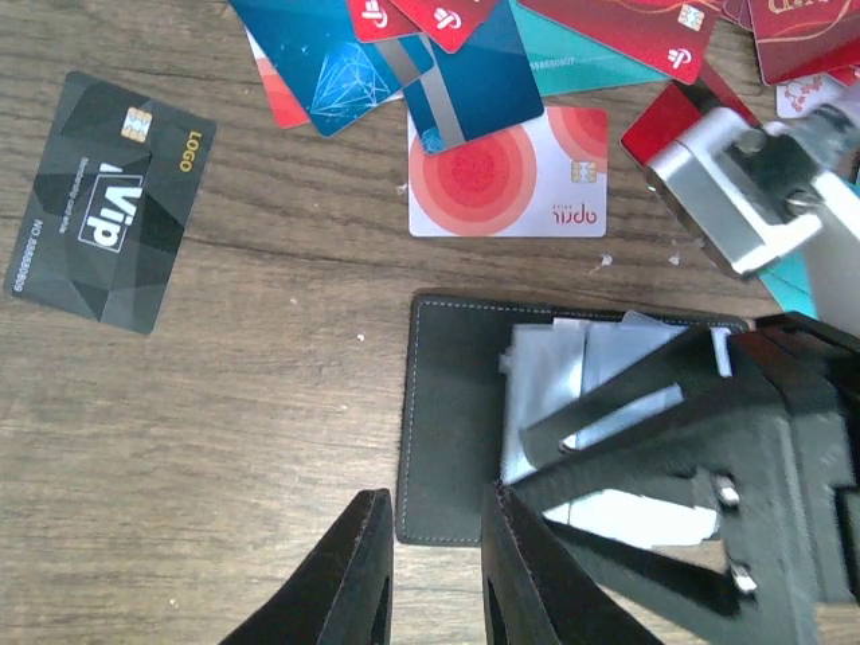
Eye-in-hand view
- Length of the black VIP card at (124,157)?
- 85mm
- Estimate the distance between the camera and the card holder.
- 219mm
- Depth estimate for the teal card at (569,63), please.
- 218mm
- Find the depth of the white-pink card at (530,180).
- 221mm
